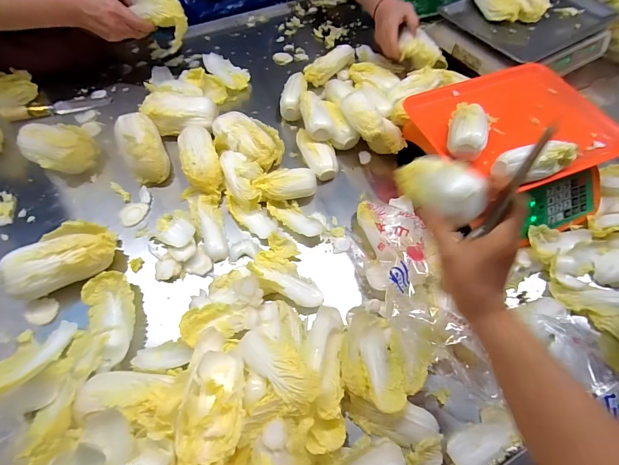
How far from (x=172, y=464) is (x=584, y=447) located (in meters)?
0.362

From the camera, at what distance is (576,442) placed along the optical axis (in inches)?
9.95

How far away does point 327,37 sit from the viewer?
2.775ft

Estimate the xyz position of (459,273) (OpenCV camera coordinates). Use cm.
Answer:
(14.0, 3.8, 31.1)

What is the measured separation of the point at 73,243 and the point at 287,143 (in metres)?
0.427

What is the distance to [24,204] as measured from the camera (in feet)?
1.943

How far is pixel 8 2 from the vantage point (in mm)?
568

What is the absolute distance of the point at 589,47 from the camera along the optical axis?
70.4 centimetres

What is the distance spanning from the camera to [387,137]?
612mm

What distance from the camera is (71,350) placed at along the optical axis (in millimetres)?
455

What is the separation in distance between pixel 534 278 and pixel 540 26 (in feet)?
1.916

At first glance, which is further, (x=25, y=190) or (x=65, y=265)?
(x=25, y=190)

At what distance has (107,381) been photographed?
39.8 cm

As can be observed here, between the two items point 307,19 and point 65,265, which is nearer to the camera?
point 65,265

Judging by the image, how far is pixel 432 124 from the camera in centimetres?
53.5

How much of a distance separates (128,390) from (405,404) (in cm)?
33.1

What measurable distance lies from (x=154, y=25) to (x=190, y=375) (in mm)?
647

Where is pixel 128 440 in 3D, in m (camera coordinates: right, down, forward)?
(-0.181, 0.207, 0.331)

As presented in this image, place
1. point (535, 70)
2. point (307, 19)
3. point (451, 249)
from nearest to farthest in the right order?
point (451, 249)
point (535, 70)
point (307, 19)

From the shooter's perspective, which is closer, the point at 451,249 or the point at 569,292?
the point at 451,249

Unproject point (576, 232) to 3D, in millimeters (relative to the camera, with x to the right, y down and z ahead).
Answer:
(435, 0, 541)

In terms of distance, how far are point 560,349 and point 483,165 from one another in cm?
27.3

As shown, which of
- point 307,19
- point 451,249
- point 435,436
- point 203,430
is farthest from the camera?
point 307,19
